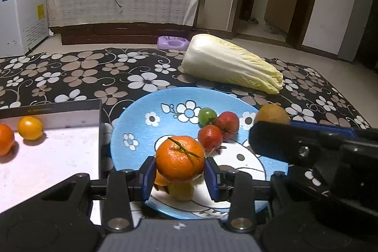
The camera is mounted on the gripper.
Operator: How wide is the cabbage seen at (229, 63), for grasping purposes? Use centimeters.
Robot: 7.3
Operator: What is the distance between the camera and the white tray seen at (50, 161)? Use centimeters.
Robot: 21.1
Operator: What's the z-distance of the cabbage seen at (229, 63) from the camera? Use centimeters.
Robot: 35.7
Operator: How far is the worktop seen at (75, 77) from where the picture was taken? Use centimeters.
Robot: 36.5
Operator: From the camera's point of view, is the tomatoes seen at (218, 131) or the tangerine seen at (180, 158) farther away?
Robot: tomatoes
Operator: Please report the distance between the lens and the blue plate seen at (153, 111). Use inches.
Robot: 11.1
